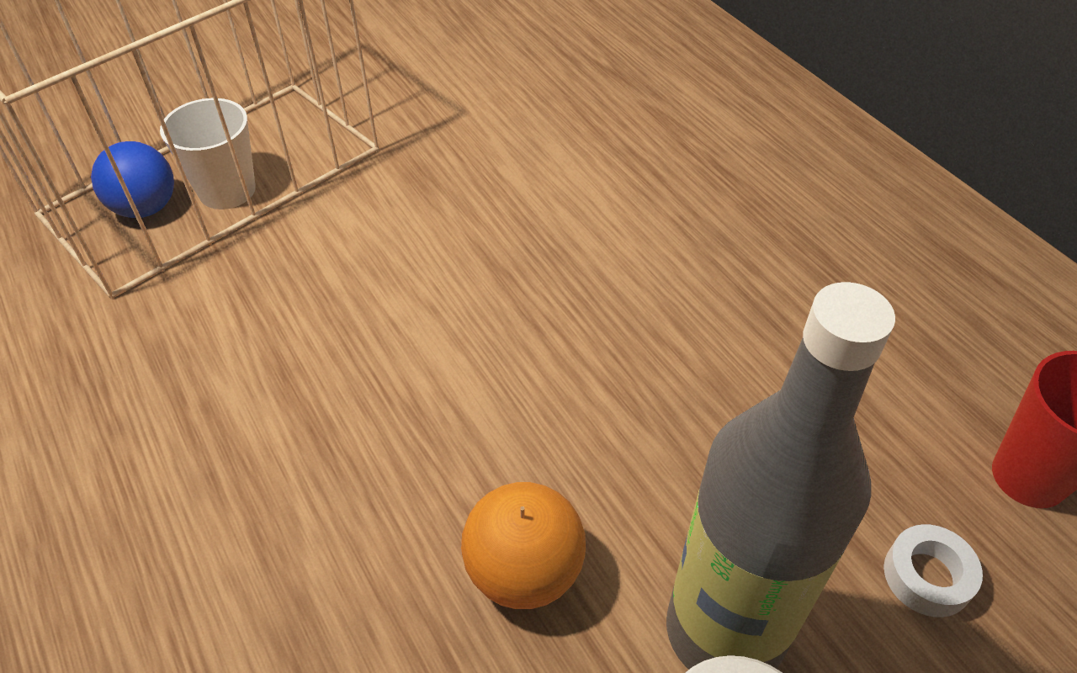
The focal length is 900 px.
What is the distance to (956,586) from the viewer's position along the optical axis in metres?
0.56

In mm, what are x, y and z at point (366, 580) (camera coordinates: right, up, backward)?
(-112, -160, -588)

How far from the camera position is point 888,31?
1062 millimetres

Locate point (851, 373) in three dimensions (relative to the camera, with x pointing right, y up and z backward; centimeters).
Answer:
(11.9, -1.4, -34.2)

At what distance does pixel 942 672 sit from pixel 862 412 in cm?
19.3

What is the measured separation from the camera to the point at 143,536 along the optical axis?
60.9 centimetres

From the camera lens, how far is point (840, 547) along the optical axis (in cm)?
41.5

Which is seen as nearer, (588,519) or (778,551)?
(778,551)

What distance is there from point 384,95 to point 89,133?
29.2cm

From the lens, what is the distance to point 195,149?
754mm

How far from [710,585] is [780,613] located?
3.7 cm

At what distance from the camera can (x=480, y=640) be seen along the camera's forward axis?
563mm

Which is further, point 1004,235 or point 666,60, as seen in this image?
point 666,60

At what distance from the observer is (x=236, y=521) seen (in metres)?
0.62

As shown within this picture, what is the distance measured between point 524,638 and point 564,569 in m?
0.06

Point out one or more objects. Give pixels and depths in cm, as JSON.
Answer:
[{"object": "bottle", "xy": [782, 493], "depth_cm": 39.1}, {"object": "cup", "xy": [1042, 437], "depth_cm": 56.8}]

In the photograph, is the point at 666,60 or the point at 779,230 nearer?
the point at 779,230

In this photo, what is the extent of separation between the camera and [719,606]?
471 mm
